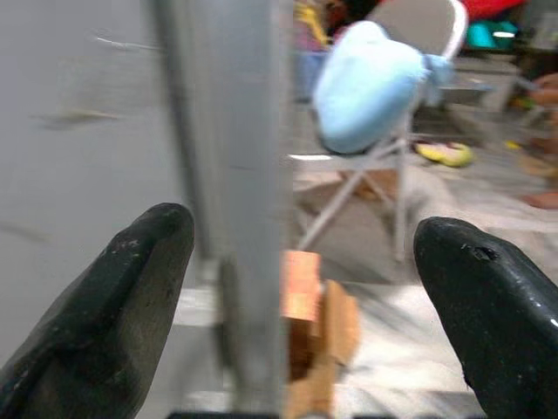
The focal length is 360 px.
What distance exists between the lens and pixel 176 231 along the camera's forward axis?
8.7cm

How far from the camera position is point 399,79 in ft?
2.489

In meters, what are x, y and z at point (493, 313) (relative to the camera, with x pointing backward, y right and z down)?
(-0.068, 0.041, 0.020)

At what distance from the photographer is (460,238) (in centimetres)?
8.0

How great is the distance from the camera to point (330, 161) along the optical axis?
867 millimetres

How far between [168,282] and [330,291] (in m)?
0.894

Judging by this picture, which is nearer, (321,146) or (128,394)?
(128,394)

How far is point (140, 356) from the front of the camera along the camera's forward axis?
0.069 m

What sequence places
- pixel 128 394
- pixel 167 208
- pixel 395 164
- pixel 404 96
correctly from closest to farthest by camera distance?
pixel 128 394 → pixel 167 208 → pixel 404 96 → pixel 395 164

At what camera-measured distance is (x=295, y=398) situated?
0.801 meters

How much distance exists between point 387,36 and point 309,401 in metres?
0.913

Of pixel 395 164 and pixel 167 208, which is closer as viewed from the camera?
pixel 167 208

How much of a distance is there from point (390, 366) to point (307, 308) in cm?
28.1

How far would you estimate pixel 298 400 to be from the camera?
0.797m

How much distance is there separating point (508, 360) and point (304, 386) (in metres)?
0.842

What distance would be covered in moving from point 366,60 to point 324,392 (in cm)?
77.5

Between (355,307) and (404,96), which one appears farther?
(355,307)

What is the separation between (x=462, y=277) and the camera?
0.078 meters

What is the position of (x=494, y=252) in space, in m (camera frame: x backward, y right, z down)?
(-0.072, 0.043, 0.009)

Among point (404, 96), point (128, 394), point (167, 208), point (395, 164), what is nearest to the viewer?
point (128, 394)

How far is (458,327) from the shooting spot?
82 millimetres

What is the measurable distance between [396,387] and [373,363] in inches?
2.76

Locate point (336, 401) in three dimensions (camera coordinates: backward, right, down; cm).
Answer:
(-80.3, 12.1, 43.6)
